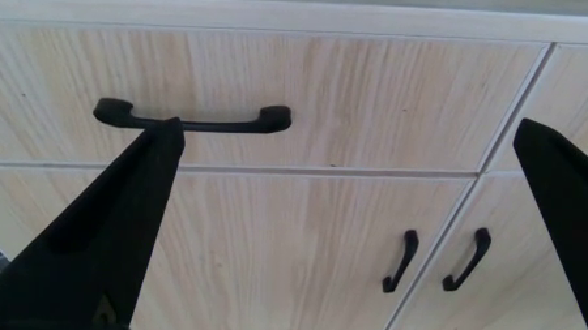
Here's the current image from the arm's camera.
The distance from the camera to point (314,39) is 24.7 cm.
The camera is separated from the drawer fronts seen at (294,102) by 28.3 cm.
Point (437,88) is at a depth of 27.4 cm.
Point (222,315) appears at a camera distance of 55.7 cm.
